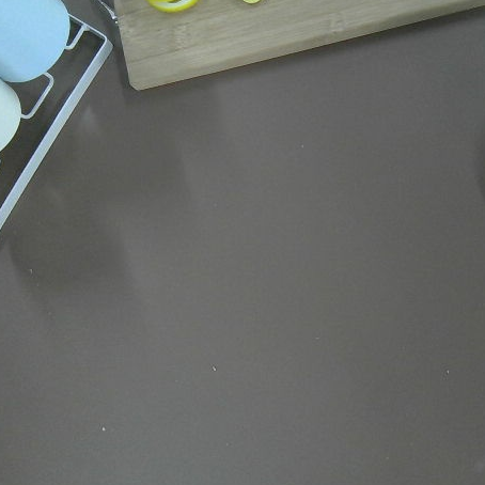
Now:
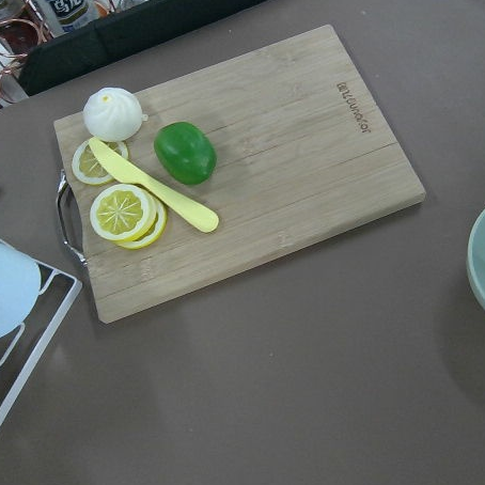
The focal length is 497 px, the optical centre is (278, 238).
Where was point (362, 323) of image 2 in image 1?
[401, 127]
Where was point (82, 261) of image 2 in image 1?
[113, 18]
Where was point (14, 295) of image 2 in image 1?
[43, 35]
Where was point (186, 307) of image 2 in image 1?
[220, 85]
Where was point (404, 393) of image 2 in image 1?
[428, 202]
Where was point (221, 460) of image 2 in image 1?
[240, 237]
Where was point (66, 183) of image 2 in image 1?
out of view
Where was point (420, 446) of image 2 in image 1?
[432, 252]
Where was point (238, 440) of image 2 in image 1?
[258, 221]
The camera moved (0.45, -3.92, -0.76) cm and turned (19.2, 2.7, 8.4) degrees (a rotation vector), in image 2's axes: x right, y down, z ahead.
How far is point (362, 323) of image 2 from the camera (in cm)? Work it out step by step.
Match in image 1: (401, 127)
Lens distortion: small
Corrected for the turn = (401, 127) rotated by (-19.2, -2.7, -8.4) degrees = (369, 281)
Shift in y = 281 - 323 = -42 px
Pixels from centre = 281 - 238 = 43 px
Depth = (focal length · move down - pixels from centre · move ahead) / shift = (497 · (-3.92) - 43 · (-0.76)) / (-42) = (-1948.24 - (-32.68)) / (-42) = -1915.56 / (-42) = 45.6 cm
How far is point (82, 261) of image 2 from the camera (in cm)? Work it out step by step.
Match in image 1: (113, 18)
Lens distortion: small
Corrected for the turn = (113, 18) rotated by (-19.2, -2.7, -8.4) degrees = (83, 221)
Shift in y = 221 - 261 = -40 px
Pixels from centre = 221 - 238 = -17 px
Depth = (focal length · move down - pixels from centre · move ahead) / shift = (497 · (-3.92) - (-17) · (-0.76)) / (-40) = (-1948.24 - 12.92) / (-40) = -1961.16 / (-40) = 49.0 cm
